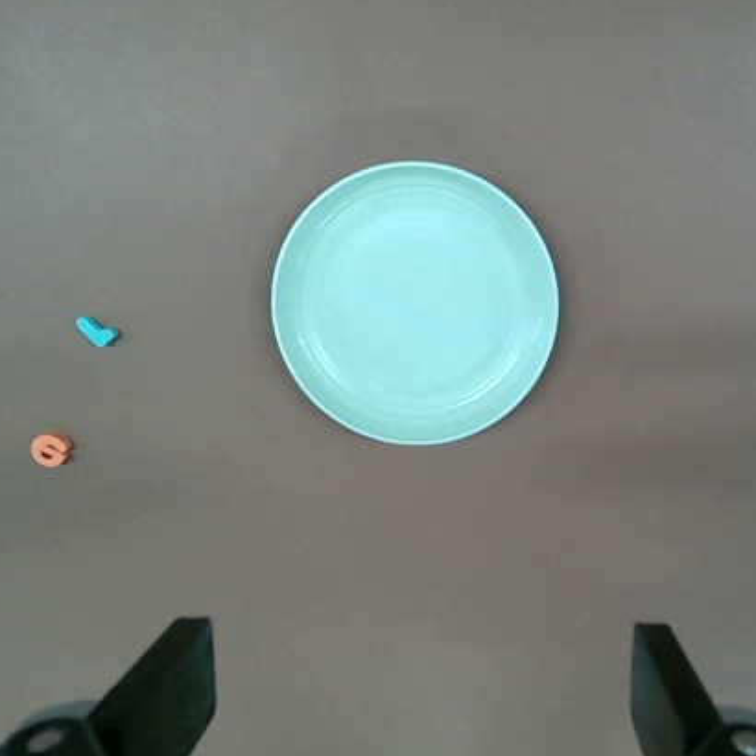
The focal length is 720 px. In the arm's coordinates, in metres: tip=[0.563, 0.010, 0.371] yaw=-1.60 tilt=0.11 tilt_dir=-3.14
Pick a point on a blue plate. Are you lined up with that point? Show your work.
Blue plate: pixel (417, 288)
Where the gripper would land: (454, 348)
Error right in the image ≈ -0.026 m
Error up in the image ≈ 0.044 m
Image right, in the arm's axes = (cos(yaw), sin(yaw)) = (cos(-1.60), sin(-1.60)) = (-0.029, -1.000)
Image up, in the arm's axes = (-sin(yaw), cos(yaw)) = (1.000, -0.029)
Move = error right * image right + error up * image up = -0.026 * (-0.029, -1.000) + 0.044 * (1.000, -0.029) = (0.045, 0.025) m
Goal = tip + move = (0.563, 0.010) + (0.045, 0.025) = (0.608, 0.035) m
Distance to move = sqrt(0.045^2 + 0.025^2) = 0.051 m
Lined up (within 0.02 m)? 0.051 >= 0.02, so no
